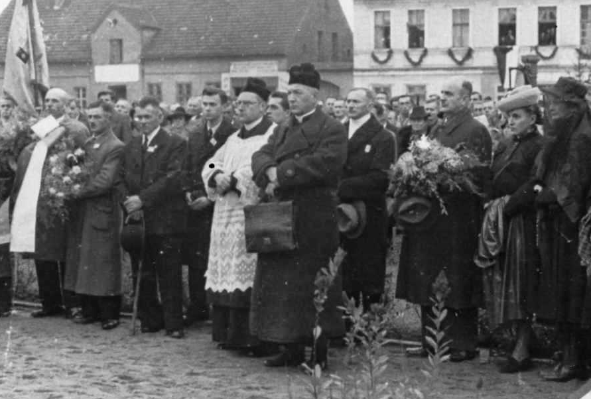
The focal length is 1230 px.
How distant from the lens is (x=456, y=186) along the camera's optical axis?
9.40 meters

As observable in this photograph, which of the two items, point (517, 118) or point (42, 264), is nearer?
point (517, 118)

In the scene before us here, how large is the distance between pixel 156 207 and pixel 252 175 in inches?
62.7

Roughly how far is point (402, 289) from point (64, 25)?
47.7 metres

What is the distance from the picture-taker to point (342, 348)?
10191 mm

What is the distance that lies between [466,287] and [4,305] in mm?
4786

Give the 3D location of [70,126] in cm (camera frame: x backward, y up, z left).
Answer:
(-1156, 69, 211)

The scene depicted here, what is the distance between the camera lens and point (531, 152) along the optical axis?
9.10 metres

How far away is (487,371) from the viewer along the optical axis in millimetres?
9171

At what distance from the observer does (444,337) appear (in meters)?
9.72

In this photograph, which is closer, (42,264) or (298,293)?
(298,293)

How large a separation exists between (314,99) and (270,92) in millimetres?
2065

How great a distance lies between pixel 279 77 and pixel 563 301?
3448 cm

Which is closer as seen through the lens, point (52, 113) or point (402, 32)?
point (52, 113)

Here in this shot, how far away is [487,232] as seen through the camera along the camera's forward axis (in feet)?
30.4

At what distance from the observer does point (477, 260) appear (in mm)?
9398

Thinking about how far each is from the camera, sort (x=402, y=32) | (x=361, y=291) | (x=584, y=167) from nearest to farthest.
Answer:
(x=584, y=167), (x=361, y=291), (x=402, y=32)

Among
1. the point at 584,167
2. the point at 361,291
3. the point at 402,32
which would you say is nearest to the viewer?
the point at 584,167

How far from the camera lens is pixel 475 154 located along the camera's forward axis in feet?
31.1

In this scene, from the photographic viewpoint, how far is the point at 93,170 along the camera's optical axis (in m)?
11.1

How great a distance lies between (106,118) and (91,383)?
3526mm

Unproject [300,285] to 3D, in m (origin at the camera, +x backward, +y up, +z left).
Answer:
(-9.07, -0.64, -0.03)

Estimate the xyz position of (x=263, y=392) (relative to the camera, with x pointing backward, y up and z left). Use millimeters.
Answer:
(-8329, -1315, 216)
